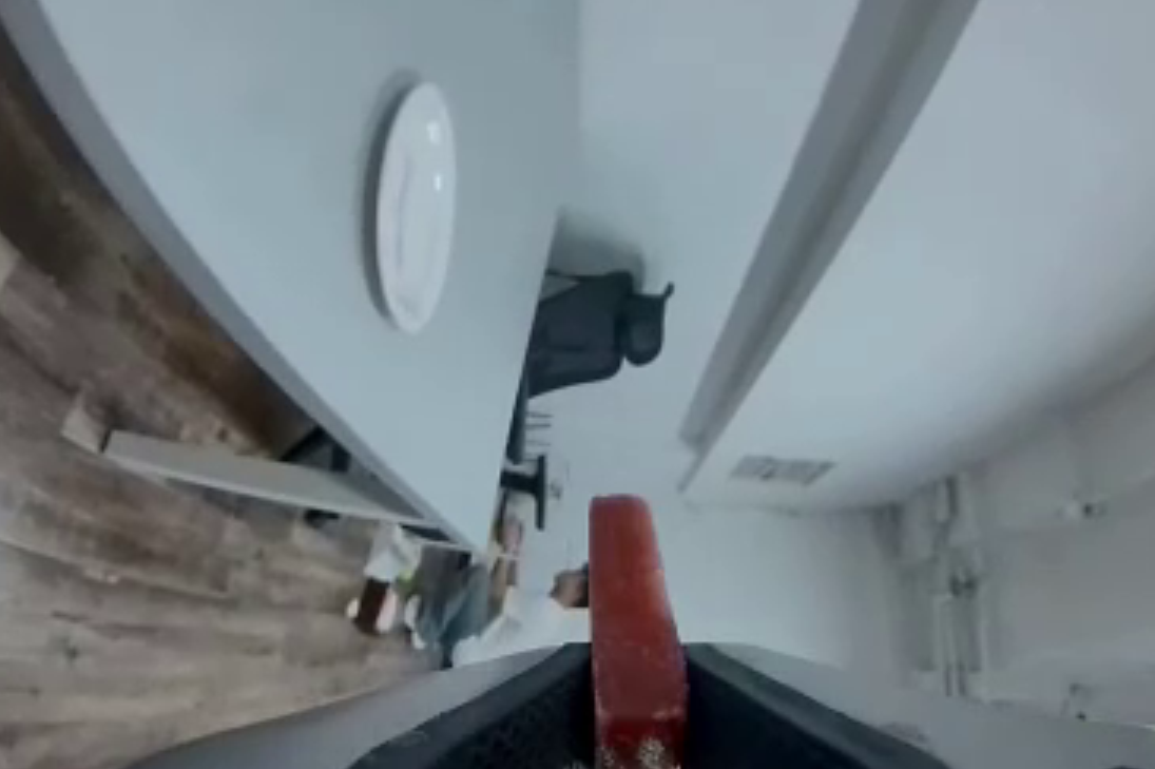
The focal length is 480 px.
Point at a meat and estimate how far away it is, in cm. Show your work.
Pixel: (634, 640)
Endpoints: (594, 660), (683, 655)
Size in pixels = √((683 - 594)² + (660 - 655)²) = 89 px
Real size ≈ 1.9 cm
Depth = focal length · real size / size in pixels = 480 · 1.9 / 89 = 10.2 cm
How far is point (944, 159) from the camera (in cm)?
88.4
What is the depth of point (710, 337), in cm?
184.1
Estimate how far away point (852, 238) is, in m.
1.140
